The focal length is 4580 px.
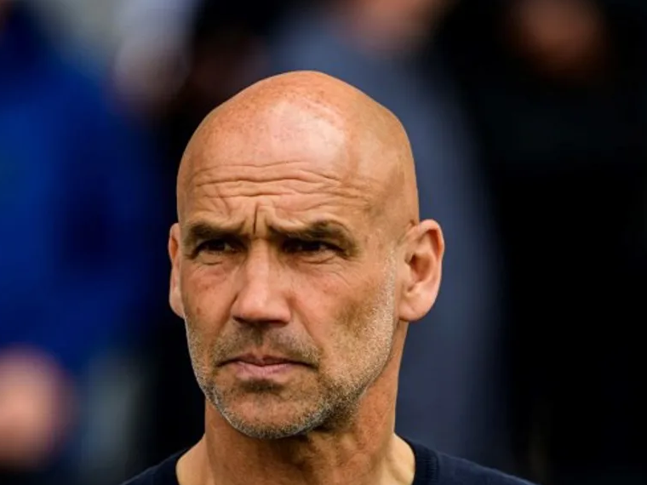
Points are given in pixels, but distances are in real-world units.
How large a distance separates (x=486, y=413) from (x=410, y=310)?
685cm

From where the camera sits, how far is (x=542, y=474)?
15.4 metres

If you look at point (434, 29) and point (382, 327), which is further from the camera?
point (434, 29)

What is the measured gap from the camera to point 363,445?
289 inches

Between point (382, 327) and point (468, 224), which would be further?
point (468, 224)

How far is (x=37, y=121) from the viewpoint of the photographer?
1296cm

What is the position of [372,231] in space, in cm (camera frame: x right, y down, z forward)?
(8, -2, 704)

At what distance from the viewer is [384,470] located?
7444 mm

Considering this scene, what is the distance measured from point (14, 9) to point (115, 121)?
1.43ft

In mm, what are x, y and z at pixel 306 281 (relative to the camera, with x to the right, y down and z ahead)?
(-26, 58, 6910)

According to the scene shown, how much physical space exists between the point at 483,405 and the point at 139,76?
1.88 m

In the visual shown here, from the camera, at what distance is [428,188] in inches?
529

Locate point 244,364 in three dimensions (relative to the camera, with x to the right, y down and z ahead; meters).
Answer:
(-0.12, 0.18, 6.87)

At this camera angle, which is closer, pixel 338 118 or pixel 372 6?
pixel 338 118

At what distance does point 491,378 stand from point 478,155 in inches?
33.2

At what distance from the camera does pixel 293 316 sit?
22.5 ft

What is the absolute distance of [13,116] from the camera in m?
12.9

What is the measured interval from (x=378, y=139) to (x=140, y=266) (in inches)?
242

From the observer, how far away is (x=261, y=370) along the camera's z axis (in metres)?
6.85

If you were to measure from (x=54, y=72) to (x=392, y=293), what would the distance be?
20.1ft

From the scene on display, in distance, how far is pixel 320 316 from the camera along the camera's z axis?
692cm
